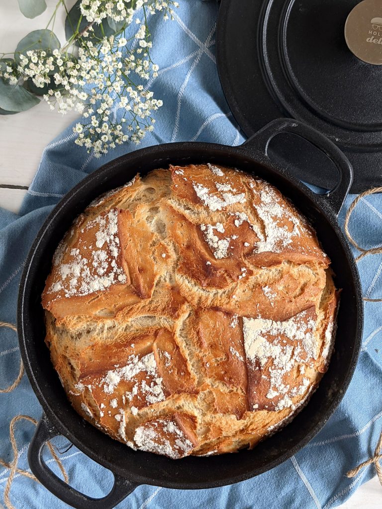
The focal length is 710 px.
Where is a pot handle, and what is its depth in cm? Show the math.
Pixel: (317, 142)
Endpoints: (267, 124), (351, 184)
Apparent span = √((351 − 267)² + (184 − 124)²) = 103 px
Real span ≈ 8.1 cm
Depth = focal length × real span ÷ apparent span = 710 × 8.1 ÷ 103 = 55.8 cm
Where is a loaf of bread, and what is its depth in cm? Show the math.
Pixel: (191, 310)
Endpoints: (75, 408), (305, 218)
Apparent span = √((305 − 75)² + (408 − 218)²) = 298 px
Real span ≈ 21.9 cm
Depth = focal length × real span ÷ apparent span = 710 × 21.9 ÷ 298 = 52.2 cm
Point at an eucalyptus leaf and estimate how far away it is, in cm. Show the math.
Pixel: (37, 42)
Endpoints: (16, 48), (56, 37)
Apparent span = √((56 − 16)² + (48 − 37)²) = 41 px
Real span ≈ 3.7 cm
Depth = focal length × real span ÷ apparent span = 710 × 3.7 ÷ 41 = 64.1 cm
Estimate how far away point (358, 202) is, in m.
0.648
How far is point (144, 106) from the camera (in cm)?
60.6
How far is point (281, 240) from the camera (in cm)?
52.2
